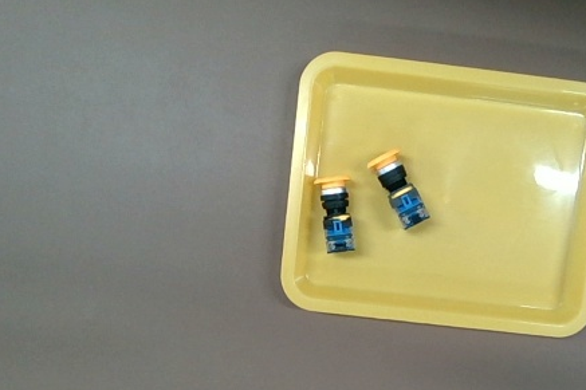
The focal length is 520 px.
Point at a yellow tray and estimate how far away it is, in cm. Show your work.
Position in the image: (510, 154)
Edges: (436, 323), (465, 69)
Span in the image = √((465 − 436)² + (323 − 69)²) = 256 px
Actual span ≈ 26.4 cm
Distance from the camera = focal length × actual span / span in the image = 520 × 26.4 / 256 = 53.6 cm
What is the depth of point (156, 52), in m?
0.542
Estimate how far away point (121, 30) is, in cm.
54.0
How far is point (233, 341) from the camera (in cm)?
57.4
